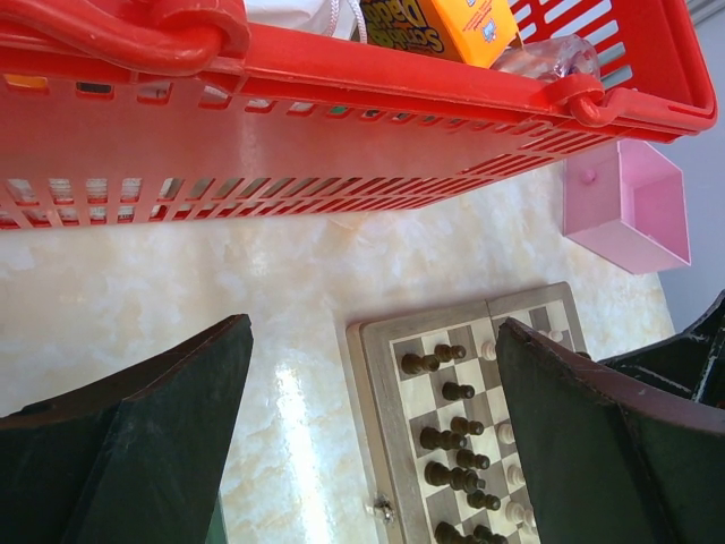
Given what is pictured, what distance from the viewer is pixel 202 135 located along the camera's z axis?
0.553 feet

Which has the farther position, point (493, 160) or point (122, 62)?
point (493, 160)

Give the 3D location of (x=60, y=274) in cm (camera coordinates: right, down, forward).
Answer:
(-19.0, 0.1, 27.0)

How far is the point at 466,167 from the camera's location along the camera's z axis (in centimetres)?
28.9

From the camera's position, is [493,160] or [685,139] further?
[685,139]

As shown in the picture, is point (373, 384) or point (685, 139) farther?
point (685, 139)

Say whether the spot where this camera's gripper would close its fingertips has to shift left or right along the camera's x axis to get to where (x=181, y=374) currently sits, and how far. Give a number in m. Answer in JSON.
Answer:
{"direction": "left", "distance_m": 0.042}

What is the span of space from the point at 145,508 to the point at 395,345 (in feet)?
0.94

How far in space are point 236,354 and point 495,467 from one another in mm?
330

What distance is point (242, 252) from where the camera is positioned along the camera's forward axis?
0.34 meters

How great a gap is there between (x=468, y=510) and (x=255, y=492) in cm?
17.7

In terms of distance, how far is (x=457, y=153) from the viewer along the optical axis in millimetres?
256

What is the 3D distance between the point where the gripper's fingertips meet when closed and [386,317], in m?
0.24

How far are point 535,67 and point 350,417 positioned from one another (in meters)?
0.28

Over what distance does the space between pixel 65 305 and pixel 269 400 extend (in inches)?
5.72

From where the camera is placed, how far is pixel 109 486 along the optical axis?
2.83 inches

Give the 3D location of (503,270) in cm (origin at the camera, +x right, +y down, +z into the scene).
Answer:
(14.9, -0.3, 48.7)

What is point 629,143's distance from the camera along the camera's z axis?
58.3cm

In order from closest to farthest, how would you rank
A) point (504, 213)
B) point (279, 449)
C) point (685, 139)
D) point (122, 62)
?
point (122, 62), point (279, 449), point (504, 213), point (685, 139)

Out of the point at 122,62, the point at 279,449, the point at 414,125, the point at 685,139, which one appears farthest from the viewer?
the point at 685,139

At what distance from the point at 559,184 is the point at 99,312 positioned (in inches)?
21.28

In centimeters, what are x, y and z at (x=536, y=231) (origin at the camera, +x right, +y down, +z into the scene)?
(20.3, -5.0, 53.4)

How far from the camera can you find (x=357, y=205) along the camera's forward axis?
1.163 ft

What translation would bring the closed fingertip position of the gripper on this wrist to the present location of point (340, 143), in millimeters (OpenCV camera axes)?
(-14, -79, 54)

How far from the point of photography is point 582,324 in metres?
0.55

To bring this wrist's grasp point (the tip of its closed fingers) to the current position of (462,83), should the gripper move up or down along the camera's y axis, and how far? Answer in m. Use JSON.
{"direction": "up", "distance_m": 0.082}

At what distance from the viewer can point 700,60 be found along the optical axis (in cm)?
25.3
